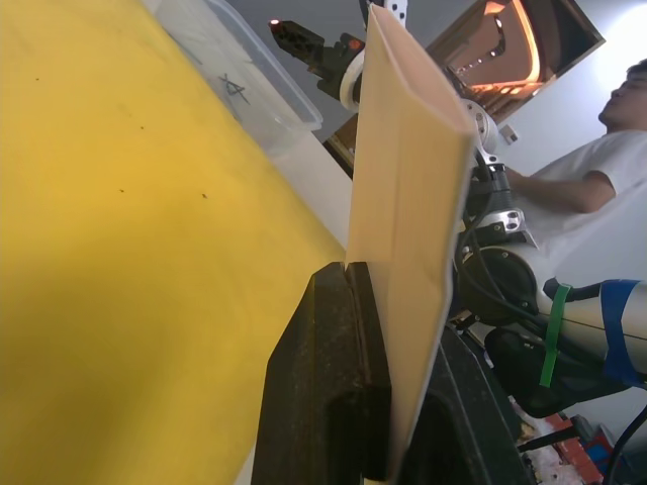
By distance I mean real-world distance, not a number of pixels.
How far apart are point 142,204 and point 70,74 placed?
0.11 m

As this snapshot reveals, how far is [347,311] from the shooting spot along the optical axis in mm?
67

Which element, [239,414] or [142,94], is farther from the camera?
[142,94]

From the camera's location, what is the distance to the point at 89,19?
0.32 metres

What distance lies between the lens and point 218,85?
44.6 centimetres

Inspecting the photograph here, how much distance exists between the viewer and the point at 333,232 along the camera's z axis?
1.542ft

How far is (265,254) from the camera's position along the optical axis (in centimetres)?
31.1

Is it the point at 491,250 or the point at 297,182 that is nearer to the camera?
the point at 491,250

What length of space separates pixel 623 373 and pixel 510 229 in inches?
5.69

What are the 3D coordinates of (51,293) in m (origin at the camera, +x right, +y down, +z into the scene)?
(-0.117, 0.022, 0.164)

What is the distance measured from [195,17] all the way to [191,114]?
18.7cm

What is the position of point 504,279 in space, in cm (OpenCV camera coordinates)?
(16.1, 3.5, 36.8)

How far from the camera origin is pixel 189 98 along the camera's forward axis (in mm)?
369

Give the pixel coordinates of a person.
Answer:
(596,202)

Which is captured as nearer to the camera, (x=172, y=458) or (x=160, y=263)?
(x=172, y=458)

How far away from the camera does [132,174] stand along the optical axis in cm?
24.7

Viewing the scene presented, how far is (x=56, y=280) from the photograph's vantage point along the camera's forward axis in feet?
0.55

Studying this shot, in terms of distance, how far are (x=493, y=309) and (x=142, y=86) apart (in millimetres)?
360
